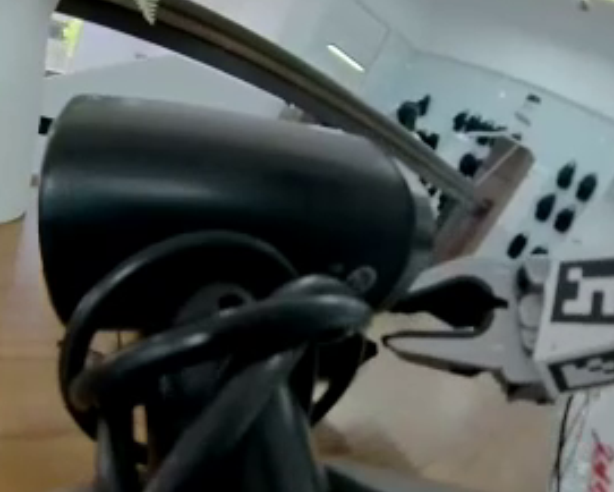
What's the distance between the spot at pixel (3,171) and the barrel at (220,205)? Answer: 307 millimeters
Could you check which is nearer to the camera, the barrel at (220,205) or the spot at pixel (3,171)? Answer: the barrel at (220,205)
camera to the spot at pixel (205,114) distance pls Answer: 105 millimeters
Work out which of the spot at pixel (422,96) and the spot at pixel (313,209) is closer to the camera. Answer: the spot at pixel (313,209)
